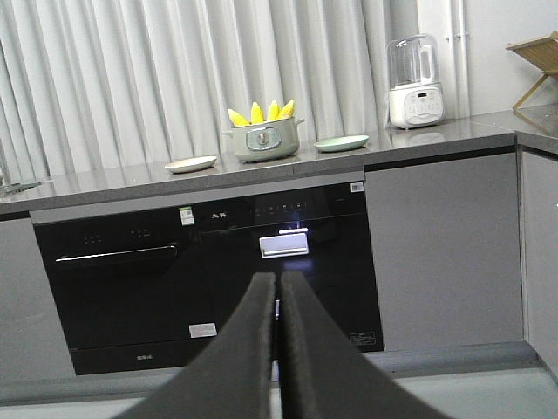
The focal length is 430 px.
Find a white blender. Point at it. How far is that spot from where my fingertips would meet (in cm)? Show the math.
Where the fingertips would meet: at (280, 304), depth ≈ 12.0 cm
White blender: at (415, 87), depth ≈ 174.8 cm
Ahead = object depth − fingertip depth = 174.8 − 12.0 = 162.8 cm
Right of the fingertips ≈ 54.2 cm
Down from the fingertips ≈ -46.5 cm
Total distance = √(ahead² + right² + down²) = √(162.8² + 54.2² + (-46.5)²) = 177.8 cm
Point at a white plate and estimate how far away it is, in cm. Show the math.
Pixel: (179, 168)
Edge pixels: (169, 169), (216, 159)
Span in pixels = √((216 − 169)² + (169 − 159)²) = 48 px
Real span ≈ 18.4 cm
Depth = focal length × real span ÷ span in pixels = 430 × 18.4 ÷ 48 = 164.8 cm
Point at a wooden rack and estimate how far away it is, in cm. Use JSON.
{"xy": [539, 51], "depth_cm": 167.7}
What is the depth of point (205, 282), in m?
1.557
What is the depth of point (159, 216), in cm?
151.4
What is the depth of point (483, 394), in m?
1.450
